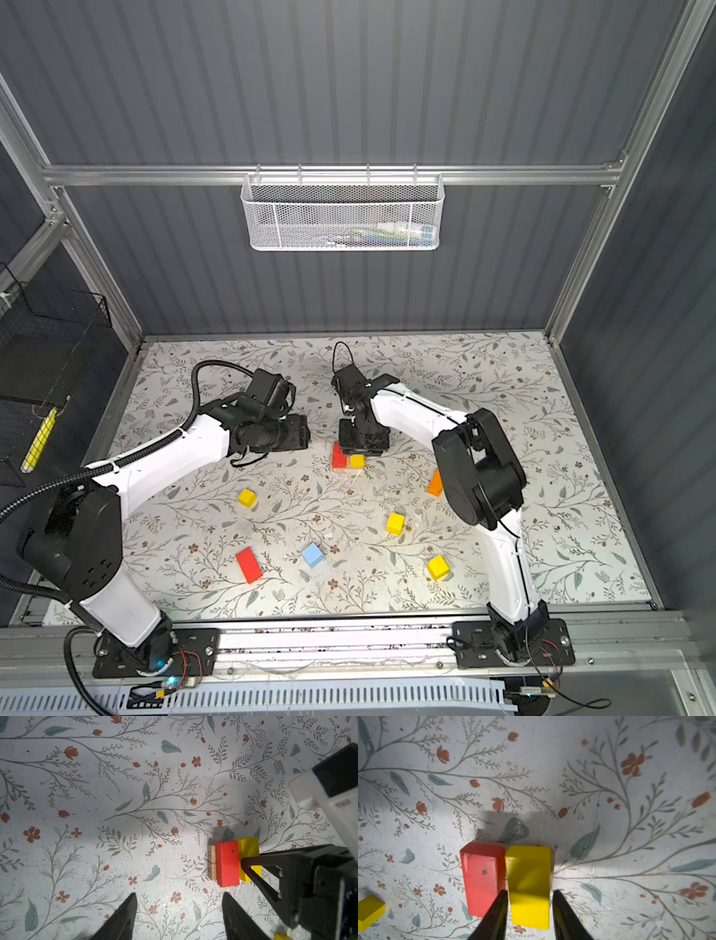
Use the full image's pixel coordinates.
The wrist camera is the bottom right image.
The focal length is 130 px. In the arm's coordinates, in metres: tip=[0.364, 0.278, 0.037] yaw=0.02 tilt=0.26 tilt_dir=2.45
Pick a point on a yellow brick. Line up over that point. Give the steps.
Yellow brick: at (528, 871)
Going straight down, the gripper lands at: (529, 896)
Error right in the picture ≈ 0.000 m
Error up in the picture ≈ 0.025 m
Picture right, in the arm's axes = (cos(yaw), sin(yaw)) = (cos(0.02), sin(0.02)) = (1.000, 0.020)
Picture up, in the arm's axes = (-sin(yaw), cos(yaw)) = (-0.020, 1.000)
Move = error right × picture right + error up × picture up = 0.000 × (1.000, 0.020) + 0.025 × (-0.020, 1.000) = (-0.001, 0.025) m
New position = tip + move = (0.364, 0.278) + (-0.001, 0.025) = (0.363, 0.303) m
Length of the move = √((-0.001)² + 0.025²) = 0.025 m
Lined up already (within 0.02 m)? 0.025 ≥ 0.02, so no
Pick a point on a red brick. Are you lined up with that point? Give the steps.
Red brick: at (482, 874)
Going straight down, the gripper lands at: (529, 896)
Error right in the picture ≈ -0.034 m
Error up in the picture ≈ 0.017 m
Picture right, in the arm's axes = (cos(yaw), sin(yaw)) = (cos(0.02), sin(0.02)) = (1.000, 0.020)
Picture up, in the arm's axes = (-sin(yaw), cos(yaw)) = (-0.020, 1.000)
Move = error right × picture right + error up × picture up = -0.034 × (1.000, 0.020) + 0.017 × (-0.020, 1.000) = (-0.034, 0.016) m
New position = tip + move = (0.364, 0.278) + (-0.034, 0.016) = (0.330, 0.294) m
Length of the move = √((-0.034)² + 0.016²) = 0.038 m
Lined up (within 0.02 m)? 0.038 ≥ 0.02, so no
